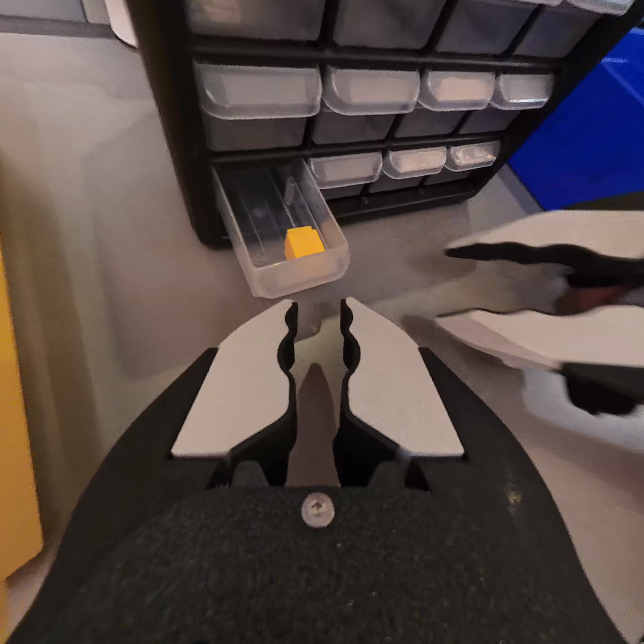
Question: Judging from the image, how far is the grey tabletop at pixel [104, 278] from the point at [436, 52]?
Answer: 0.229 m.

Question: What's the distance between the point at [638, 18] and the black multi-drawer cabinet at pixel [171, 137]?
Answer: 0.263 m.

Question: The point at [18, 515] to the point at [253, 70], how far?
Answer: 0.206 m.

